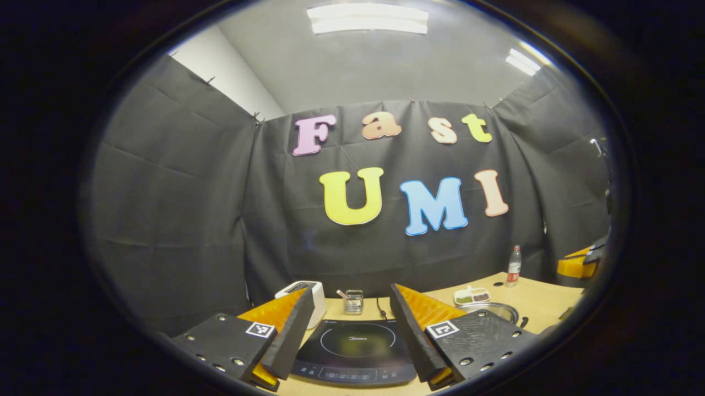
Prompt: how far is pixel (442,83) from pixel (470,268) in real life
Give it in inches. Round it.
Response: 101 in.

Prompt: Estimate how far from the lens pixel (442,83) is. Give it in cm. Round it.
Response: 168 cm.

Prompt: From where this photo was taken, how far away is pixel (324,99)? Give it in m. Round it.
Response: 2.16 m.

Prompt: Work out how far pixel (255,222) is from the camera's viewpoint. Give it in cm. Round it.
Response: 94 cm.

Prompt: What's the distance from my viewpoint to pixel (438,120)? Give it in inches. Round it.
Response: 40 in.

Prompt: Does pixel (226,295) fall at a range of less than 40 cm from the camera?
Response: No.

